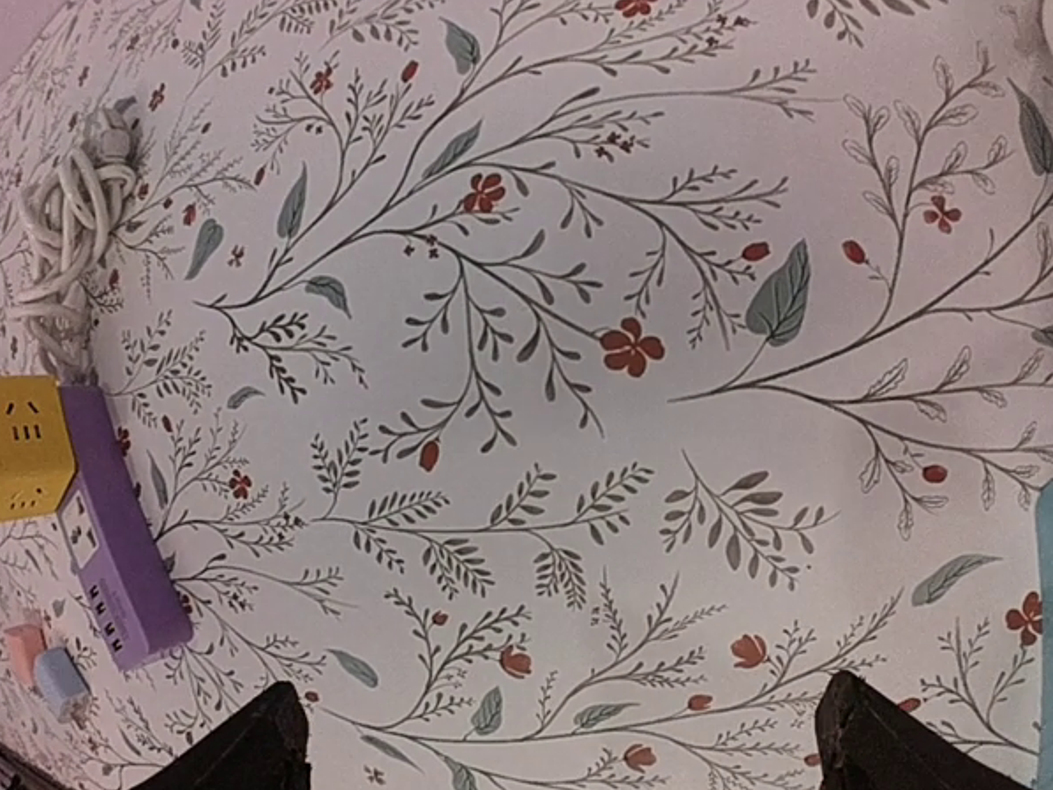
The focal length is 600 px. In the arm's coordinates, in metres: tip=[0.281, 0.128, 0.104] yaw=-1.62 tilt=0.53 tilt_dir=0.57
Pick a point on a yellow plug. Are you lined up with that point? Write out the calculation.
Yellow plug: pixel (32, 466)
Going straight down, the gripper lands at: (658, 574)
Offset right in the picture ≈ -0.279 m
Offset up in the picture ≈ 0.030 m
Picture right, in the arm's axes = (cos(yaw), sin(yaw)) = (cos(-1.62), sin(-1.62)) = (-0.049, -0.999)
Picture up, in the arm's axes = (-sin(yaw), cos(yaw)) = (0.999, -0.049)
Move = offset right × picture right + offset up × picture up = -0.279 × (-0.049, -0.999) + 0.030 × (0.999, -0.049) = (0.044, 0.277) m
New position = tip + move = (0.281, 0.128) + (0.044, 0.277) = (0.325, 0.405) m
Distance to move = √(0.044² + 0.277²) = 0.280 m
Lined up (within 0.02 m)? 0.280 ≥ 0.02, so no
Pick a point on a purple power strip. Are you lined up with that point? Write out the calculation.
Purple power strip: pixel (141, 621)
Going straight down, the gripper lands at: (658, 574)
Offset right in the picture ≈ -0.238 m
Offset up in the picture ≈ -0.047 m
Picture right, in the arm's axes = (cos(yaw), sin(yaw)) = (cos(-1.62), sin(-1.62)) = (-0.049, -0.999)
Picture up, in the arm's axes = (-sin(yaw), cos(yaw)) = (0.999, -0.049)
Move = offset right × picture right + offset up × picture up = -0.238 × (-0.049, -0.999) + (-0.047) × (0.999, -0.049) = (-0.035, 0.240) m
New position = tip + move = (0.281, 0.128) + (-0.035, 0.240) = (0.246, 0.368) m
Distance to move = √((-0.035)² + 0.240²) = 0.243 m
Lined up (within 0.02 m)? 0.243 ≥ 0.02, so no
